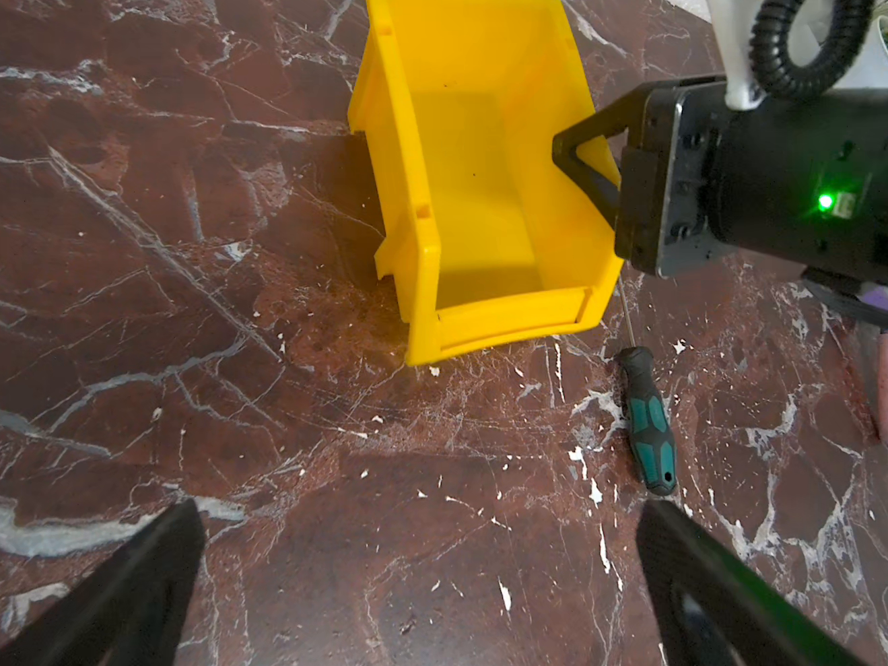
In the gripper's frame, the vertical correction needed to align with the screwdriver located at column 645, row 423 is 126 mm down.
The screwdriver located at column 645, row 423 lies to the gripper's right.
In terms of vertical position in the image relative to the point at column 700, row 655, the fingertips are further up.
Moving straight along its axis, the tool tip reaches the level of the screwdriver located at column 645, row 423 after 157 mm.
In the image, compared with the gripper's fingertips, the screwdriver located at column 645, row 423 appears higher.
